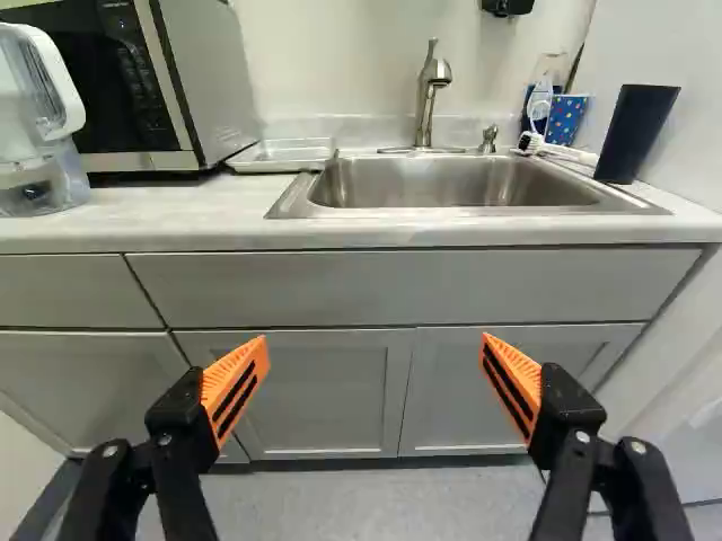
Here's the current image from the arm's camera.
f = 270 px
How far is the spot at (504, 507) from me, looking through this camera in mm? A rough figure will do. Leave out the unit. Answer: 741
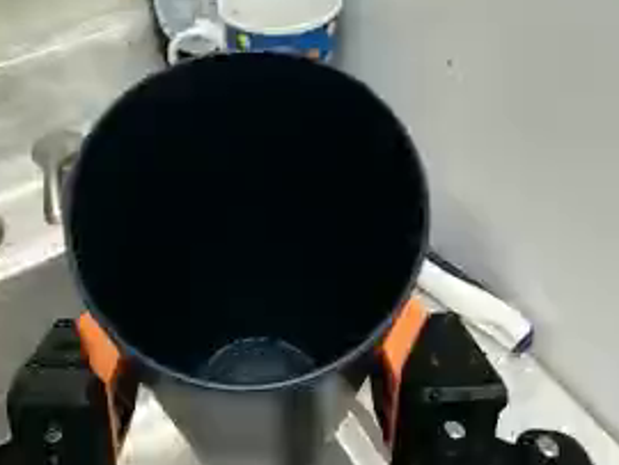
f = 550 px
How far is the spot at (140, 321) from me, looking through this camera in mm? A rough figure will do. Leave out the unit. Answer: 171
